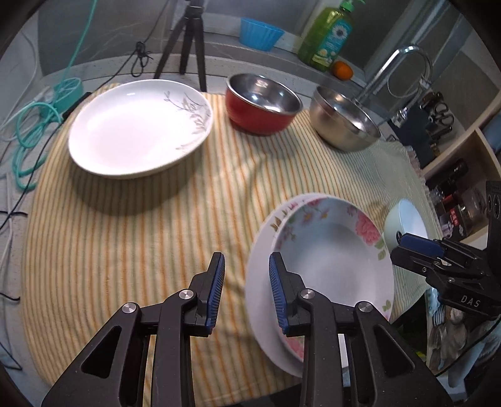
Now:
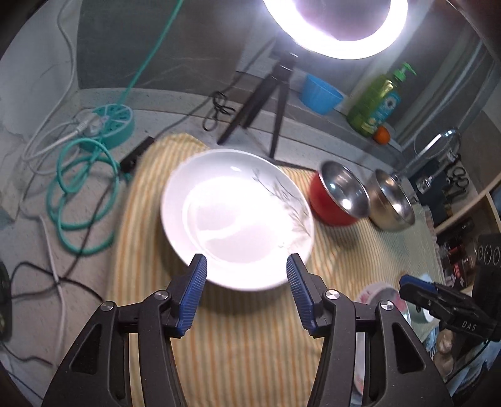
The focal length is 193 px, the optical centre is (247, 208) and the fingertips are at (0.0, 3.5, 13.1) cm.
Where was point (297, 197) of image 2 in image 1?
[203, 104]
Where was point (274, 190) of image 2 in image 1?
[183, 105]
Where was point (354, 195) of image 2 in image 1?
[279, 97]
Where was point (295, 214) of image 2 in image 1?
[199, 120]
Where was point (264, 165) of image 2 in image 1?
[174, 86]
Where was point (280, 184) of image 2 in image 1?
[188, 99]
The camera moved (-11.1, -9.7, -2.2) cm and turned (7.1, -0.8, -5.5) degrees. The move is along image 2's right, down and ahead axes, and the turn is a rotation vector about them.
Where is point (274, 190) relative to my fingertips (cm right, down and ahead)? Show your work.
Match in image 1: (183, 105)
Lens distortion: too large to triangulate
Estimated depth ≈ 27.0 cm
Right of the camera = (x - centre x) · depth / focal length = (274 - 247) · 27.0 / 193 = 3.8 cm
Down from the camera = (y - centre y) · depth / focal length = (190 - 208) · 27.0 / 193 = -2.5 cm
From the fingertips = (right, down, depth) - fingertips = (3.8, -2.5, 27.0) - (0.0, 3.5, 13.1) = (3.8, -6.0, 13.9) cm
If I closed now, would that point be between the fingertips? no
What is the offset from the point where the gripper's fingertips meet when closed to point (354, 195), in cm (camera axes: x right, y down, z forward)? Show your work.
Match in image 1: (279, 97)
Lens distortion: too large to triangulate
Estimated depth ≈ 29.9 cm
Right of the camera ≈ 18.9 cm
Down from the camera ≈ -2.3 cm
From the fingertips = (right, down, depth) - fingertips = (18.9, -2.3, 29.9) - (0.0, 3.5, 13.1) = (18.9, -5.8, 16.8) cm
If I closed now, would that point be between the fingertips? no
